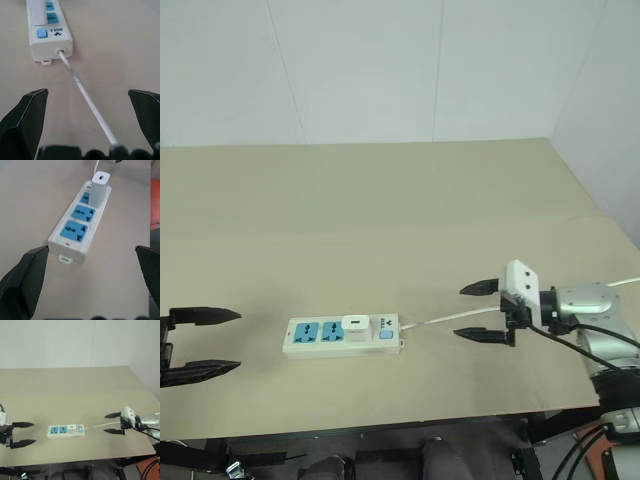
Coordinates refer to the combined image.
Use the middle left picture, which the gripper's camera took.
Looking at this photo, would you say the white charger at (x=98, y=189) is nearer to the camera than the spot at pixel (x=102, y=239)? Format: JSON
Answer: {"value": true}
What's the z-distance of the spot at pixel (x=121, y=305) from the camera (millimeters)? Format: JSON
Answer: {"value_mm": 172}
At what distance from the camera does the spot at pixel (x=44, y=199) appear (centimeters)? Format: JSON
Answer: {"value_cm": 27.0}
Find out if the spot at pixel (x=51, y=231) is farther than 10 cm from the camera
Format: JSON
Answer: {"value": true}
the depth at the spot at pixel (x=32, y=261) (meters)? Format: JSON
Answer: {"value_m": 0.072}
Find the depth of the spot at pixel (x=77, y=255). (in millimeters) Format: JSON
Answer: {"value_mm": 184}
